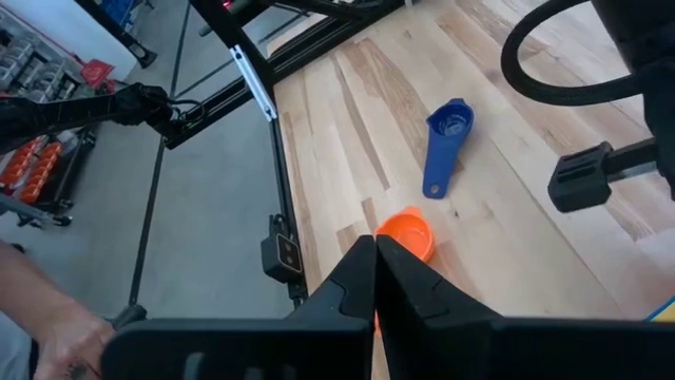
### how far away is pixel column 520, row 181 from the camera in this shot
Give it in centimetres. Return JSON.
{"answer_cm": 36.8}

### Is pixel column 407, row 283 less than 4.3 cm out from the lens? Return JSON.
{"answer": false}

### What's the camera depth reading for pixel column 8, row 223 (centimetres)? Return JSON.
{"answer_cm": 344.9}

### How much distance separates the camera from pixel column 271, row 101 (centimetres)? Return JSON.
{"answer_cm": 68.7}

